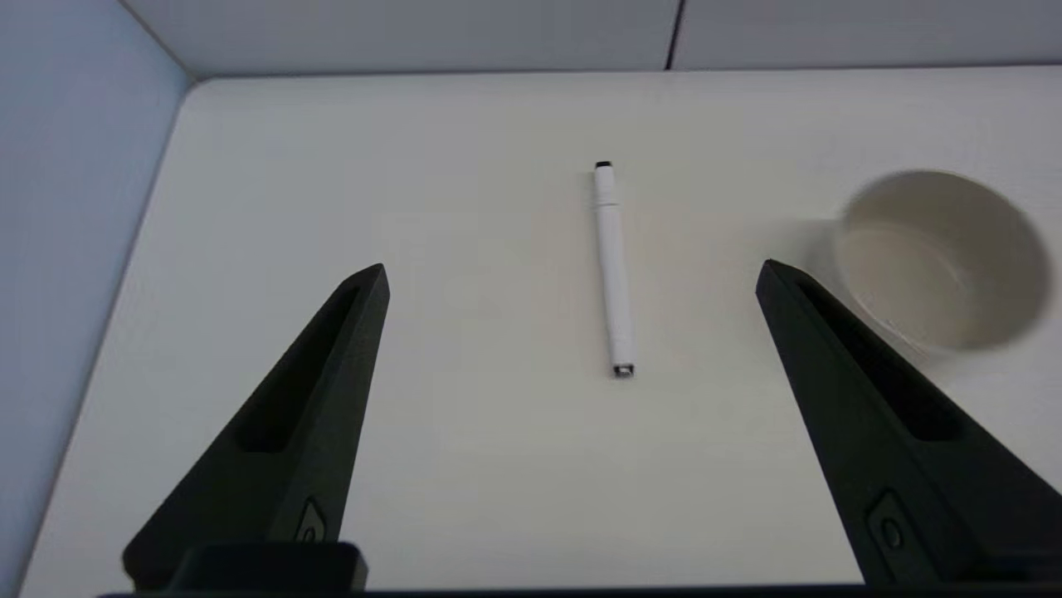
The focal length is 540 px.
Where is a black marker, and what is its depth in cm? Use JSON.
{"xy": [615, 273], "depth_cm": 35.5}
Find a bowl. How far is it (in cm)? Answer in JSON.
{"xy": [942, 257], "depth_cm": 34.2}
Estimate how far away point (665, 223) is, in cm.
37.4
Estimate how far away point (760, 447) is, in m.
0.320
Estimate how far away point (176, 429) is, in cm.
34.9
